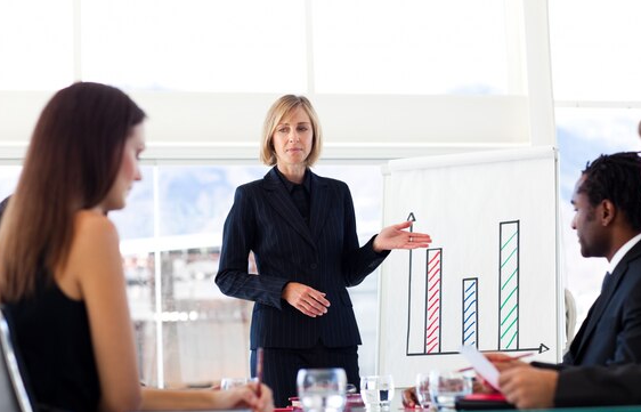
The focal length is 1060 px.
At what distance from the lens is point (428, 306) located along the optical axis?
16.4 feet

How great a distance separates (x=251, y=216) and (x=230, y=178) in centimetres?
214

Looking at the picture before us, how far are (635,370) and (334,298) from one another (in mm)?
2120

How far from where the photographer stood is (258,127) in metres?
6.09

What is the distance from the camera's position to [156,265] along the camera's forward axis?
6.17 m

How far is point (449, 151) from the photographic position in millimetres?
6317

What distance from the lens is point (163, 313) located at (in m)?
6.16

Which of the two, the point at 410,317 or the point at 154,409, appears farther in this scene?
the point at 410,317

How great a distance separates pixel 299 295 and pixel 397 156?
2620mm

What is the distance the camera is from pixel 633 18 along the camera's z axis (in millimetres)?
6906

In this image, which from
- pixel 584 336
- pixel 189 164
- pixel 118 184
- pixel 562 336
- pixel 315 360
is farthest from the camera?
pixel 189 164

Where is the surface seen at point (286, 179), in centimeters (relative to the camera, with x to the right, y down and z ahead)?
(-13, -10, 421)

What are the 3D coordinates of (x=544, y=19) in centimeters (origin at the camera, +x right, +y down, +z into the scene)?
(138, -114, 652)

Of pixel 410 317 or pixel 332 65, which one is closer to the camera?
pixel 410 317

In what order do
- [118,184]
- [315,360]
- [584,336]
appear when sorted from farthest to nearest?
[315,360] → [584,336] → [118,184]

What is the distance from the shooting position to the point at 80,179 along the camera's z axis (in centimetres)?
202

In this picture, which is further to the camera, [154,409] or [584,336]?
[584,336]

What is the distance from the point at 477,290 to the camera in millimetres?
4940

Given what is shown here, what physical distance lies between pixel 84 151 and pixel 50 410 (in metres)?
0.49

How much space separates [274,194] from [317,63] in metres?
2.45

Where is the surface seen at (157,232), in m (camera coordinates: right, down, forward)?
(-0.95, 0.15, 6.18)

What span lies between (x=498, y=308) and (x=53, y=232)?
3.22 meters

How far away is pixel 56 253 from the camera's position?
1.95 meters
